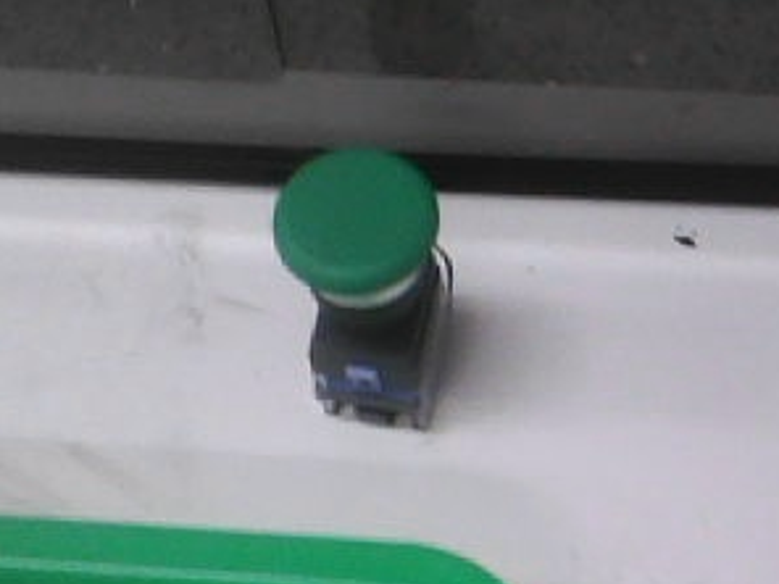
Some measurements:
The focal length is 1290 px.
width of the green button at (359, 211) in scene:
0.04m
